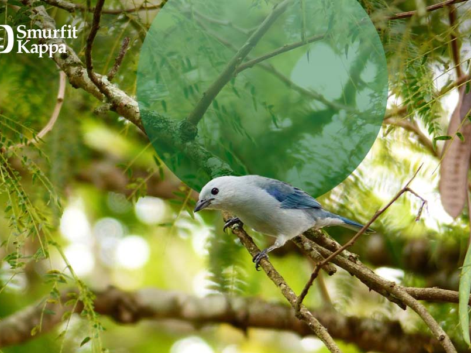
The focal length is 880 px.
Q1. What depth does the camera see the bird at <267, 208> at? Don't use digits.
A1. eighty-eight centimetres

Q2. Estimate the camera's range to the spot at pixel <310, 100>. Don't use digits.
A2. seventy-three centimetres

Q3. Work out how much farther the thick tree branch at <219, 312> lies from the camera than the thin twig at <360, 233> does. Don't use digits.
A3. fifty-six centimetres

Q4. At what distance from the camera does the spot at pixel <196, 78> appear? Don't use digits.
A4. seventy-eight centimetres

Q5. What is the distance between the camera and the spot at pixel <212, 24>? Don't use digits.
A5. seventy-five centimetres

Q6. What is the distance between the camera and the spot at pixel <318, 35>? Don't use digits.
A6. seventy-three centimetres

